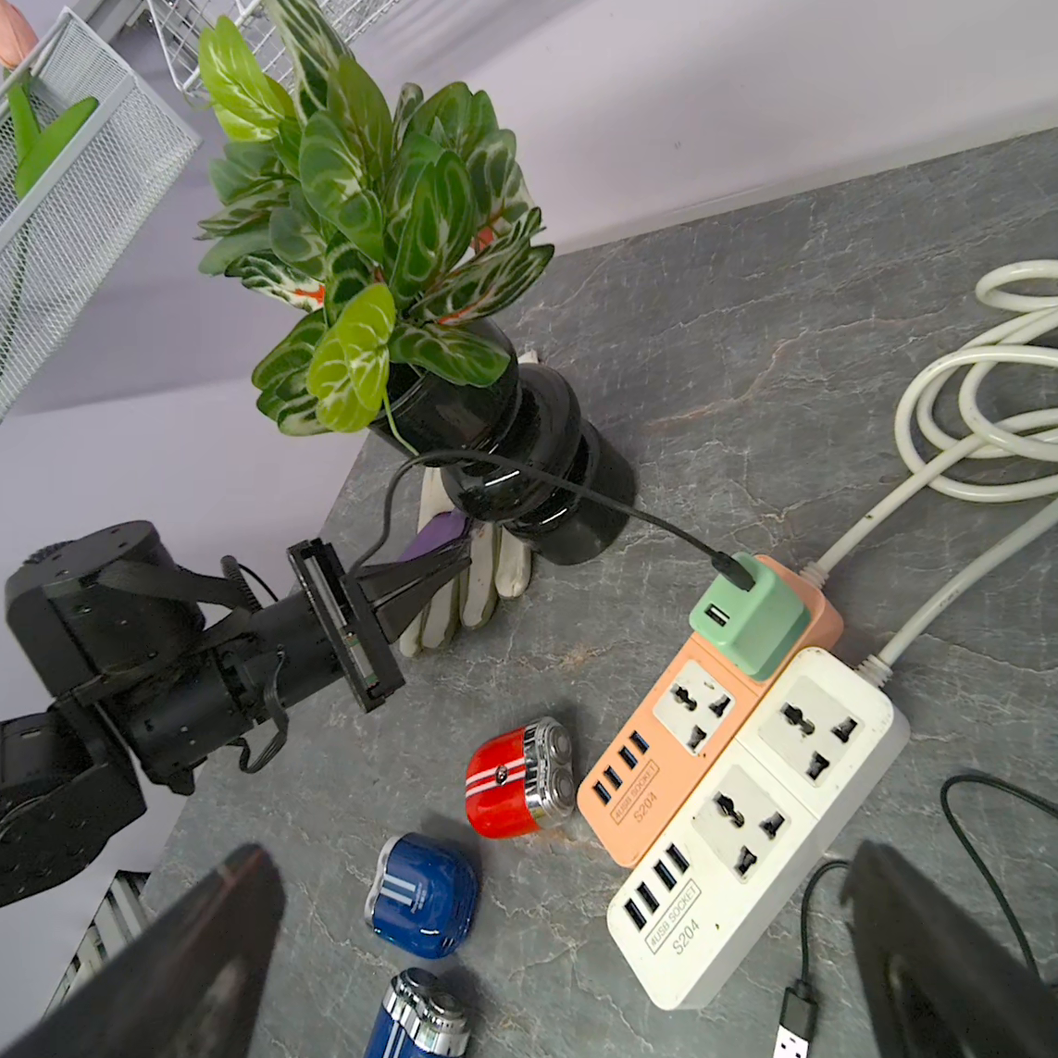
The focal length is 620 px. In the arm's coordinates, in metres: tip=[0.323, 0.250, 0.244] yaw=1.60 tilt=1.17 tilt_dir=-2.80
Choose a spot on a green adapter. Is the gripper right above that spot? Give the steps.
Green adapter: at (749, 616)
Spot straight below the gripper: (901, 955)
Offset right in the image ≈ -0.013 m
Offset up in the image ≈ 0.112 m
Image right, in the arm's axes = (cos(yaw), sin(yaw)) = (cos(1.60), sin(1.60)) = (-0.029, 1.000)
Image up, in the arm's axes = (-sin(yaw), cos(yaw)) = (-1.000, -0.029)
Move = offset right * image right + offset up * image up = -0.013 * (-0.029, 1.000) + 0.112 * (-1.000, -0.029) = (-0.112, -0.016) m
New position = tip + move = (0.323, 0.250) + (-0.112, -0.016) = (0.211, 0.234) m
Length of the move = sqrt((-0.112)^2 + (-0.016)^2) = 0.113 m
Lined up (within 0.02 m)? 0.113 >= 0.02, so no
